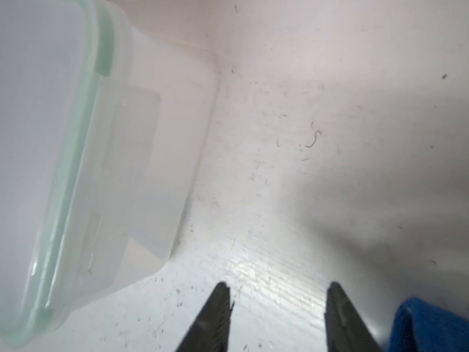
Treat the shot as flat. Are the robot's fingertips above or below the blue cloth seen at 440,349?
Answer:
The robot's fingertips appear above the blue cloth seen at 440,349 in the shot.
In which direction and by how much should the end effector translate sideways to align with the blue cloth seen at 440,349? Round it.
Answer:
Looks like 6 cm right.
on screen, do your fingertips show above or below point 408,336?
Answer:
The fingertips appear above point 408,336 in the shot.
